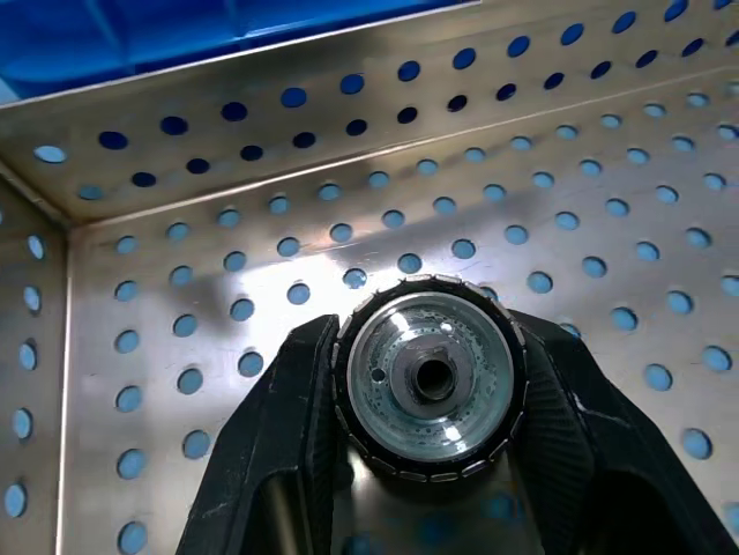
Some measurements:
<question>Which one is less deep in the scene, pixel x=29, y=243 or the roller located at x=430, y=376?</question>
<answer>The roller located at x=430, y=376.</answer>
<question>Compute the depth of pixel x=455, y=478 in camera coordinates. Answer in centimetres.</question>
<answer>About 7.9 cm.</answer>
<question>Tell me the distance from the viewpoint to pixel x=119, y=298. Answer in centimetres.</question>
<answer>About 11.6 cm.</answer>
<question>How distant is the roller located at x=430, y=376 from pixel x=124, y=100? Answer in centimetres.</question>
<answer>About 8.8 cm.</answer>
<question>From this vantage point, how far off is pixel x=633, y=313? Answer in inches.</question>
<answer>About 4.4 in.</answer>
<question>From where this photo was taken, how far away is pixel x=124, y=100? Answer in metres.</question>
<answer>About 0.100 m.</answer>
